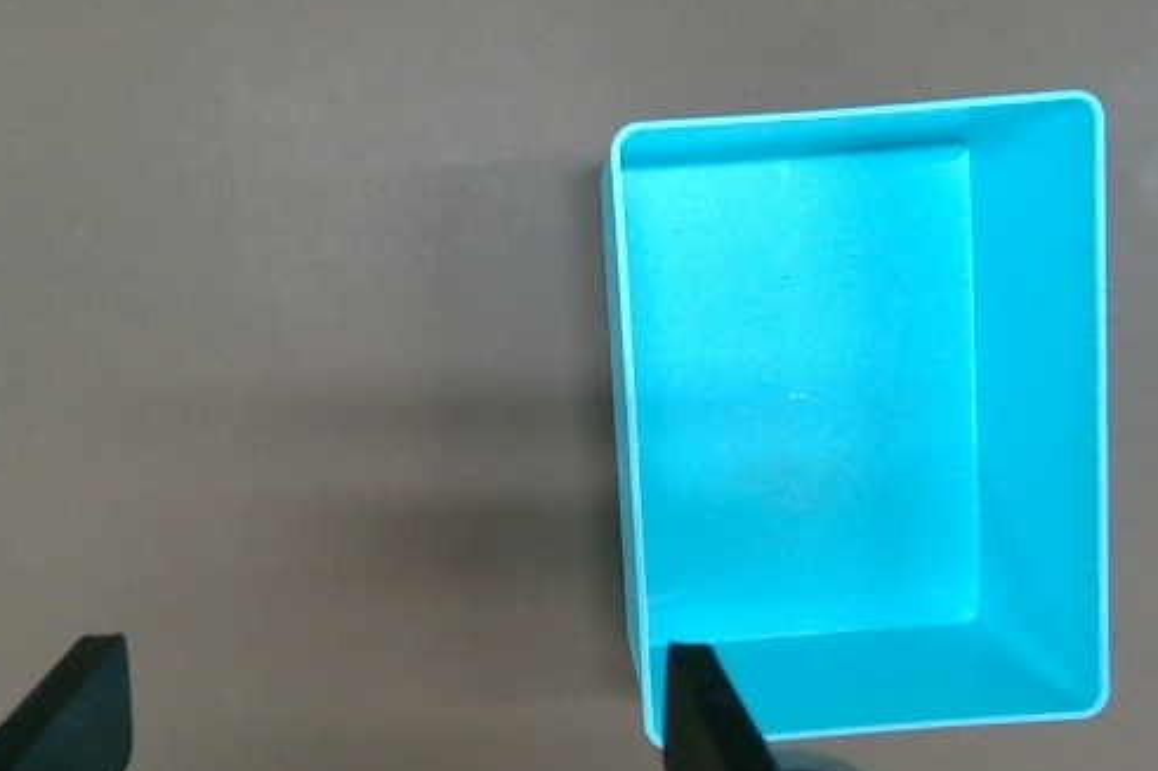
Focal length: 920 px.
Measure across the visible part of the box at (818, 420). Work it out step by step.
Physical span ≈ 24.5 cm
Edge pixels: (616, 432), (1103, 404)
Span in the image = √((1103 − 616)² + (432 − 404)²) = 488 px
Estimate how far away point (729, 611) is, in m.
0.561
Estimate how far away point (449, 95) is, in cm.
53.7
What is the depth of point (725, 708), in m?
0.125
